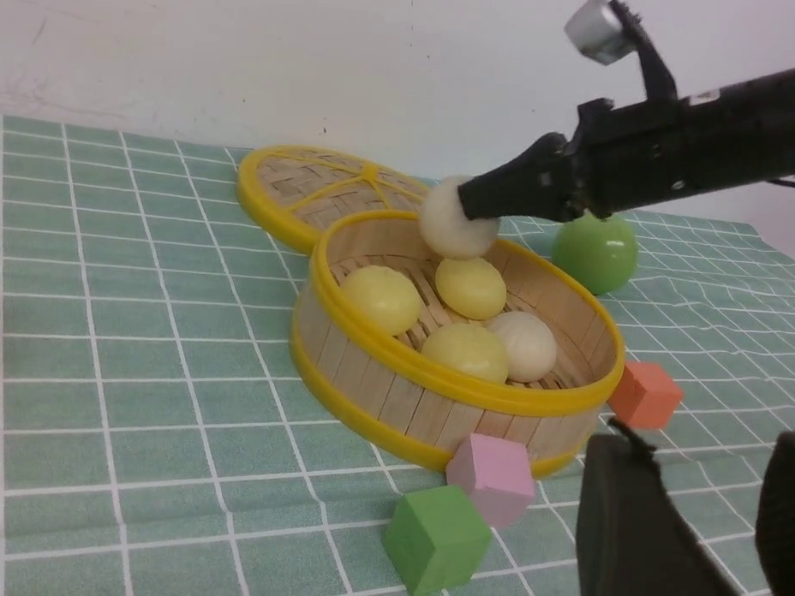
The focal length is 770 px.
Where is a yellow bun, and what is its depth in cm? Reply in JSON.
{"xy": [382, 295], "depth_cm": 48.9}
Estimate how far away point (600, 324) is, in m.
0.567
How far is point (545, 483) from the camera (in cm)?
47.6
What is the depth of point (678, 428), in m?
0.587
